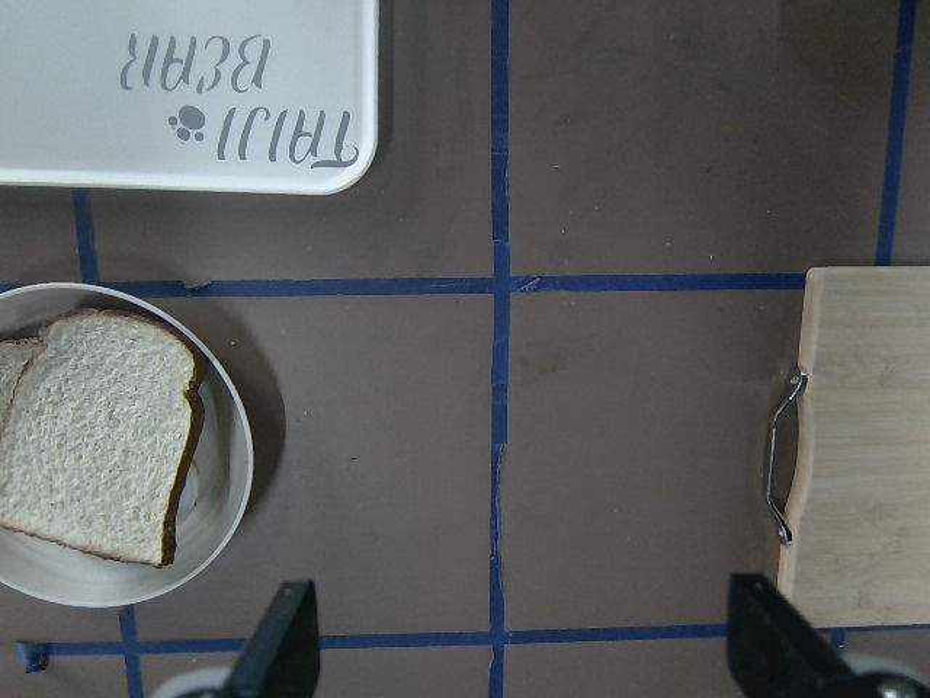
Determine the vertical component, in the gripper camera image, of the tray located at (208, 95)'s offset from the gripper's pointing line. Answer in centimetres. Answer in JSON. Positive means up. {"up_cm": 18.1}
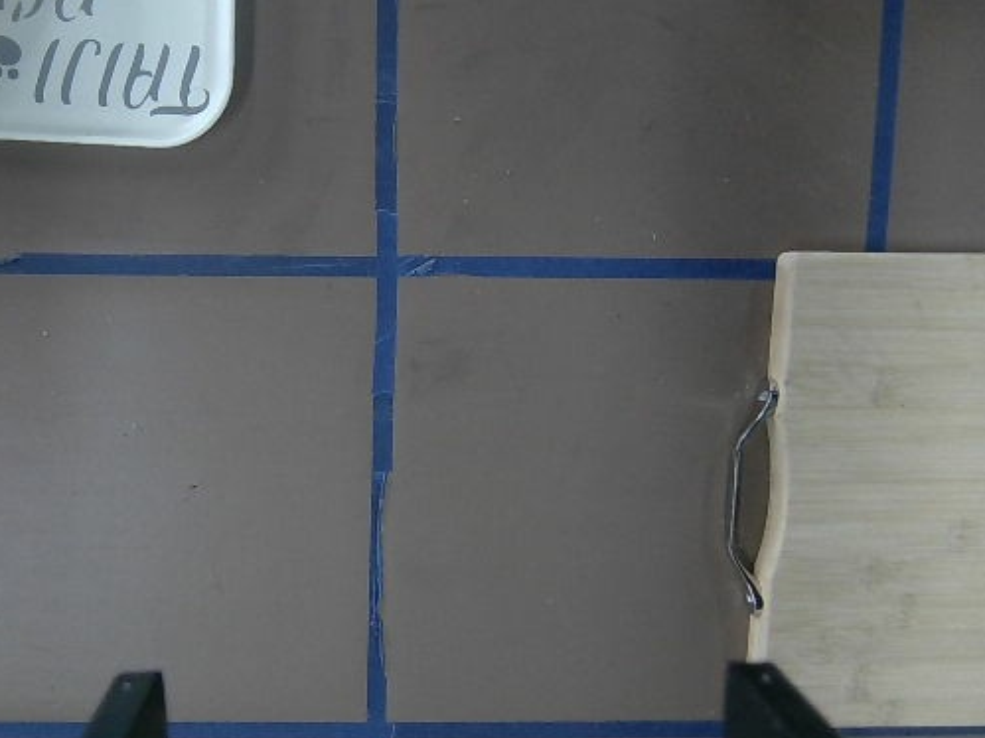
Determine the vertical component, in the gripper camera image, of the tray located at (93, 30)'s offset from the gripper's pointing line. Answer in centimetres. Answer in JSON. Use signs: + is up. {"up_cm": 18.4}
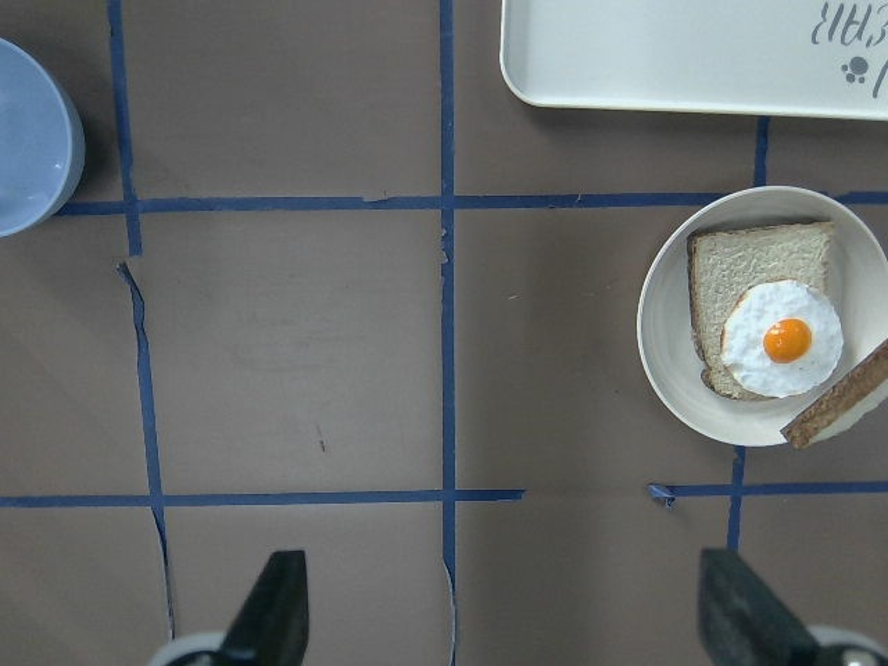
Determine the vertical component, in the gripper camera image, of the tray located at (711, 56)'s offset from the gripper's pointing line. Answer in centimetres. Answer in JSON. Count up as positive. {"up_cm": 23.0}
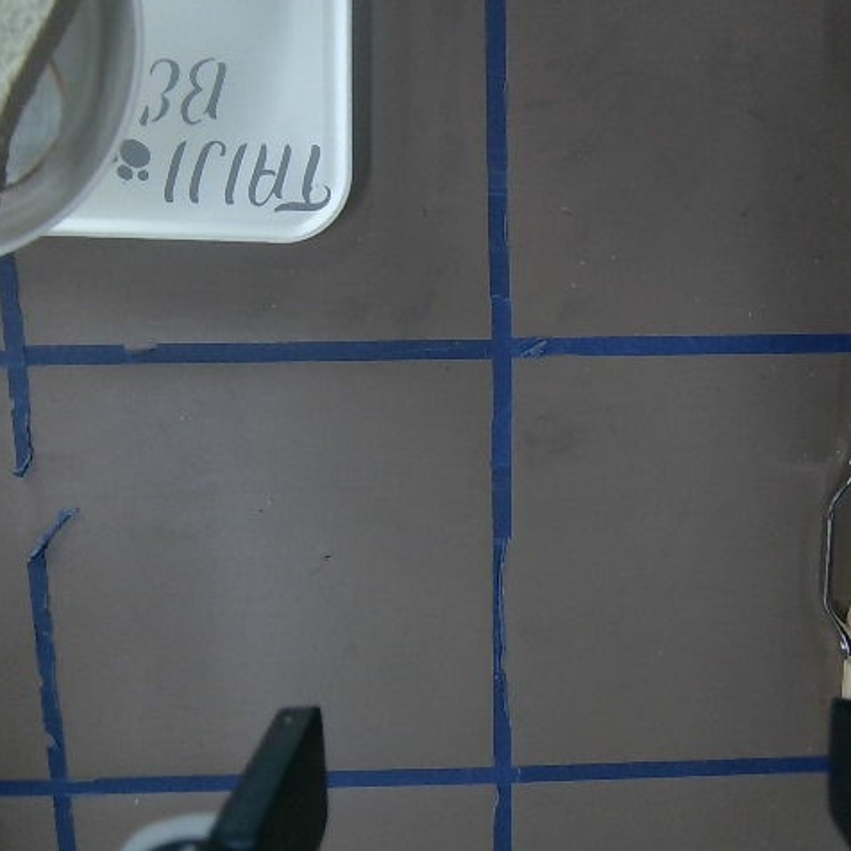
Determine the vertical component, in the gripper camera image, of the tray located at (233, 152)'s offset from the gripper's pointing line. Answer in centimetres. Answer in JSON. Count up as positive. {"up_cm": 16.7}
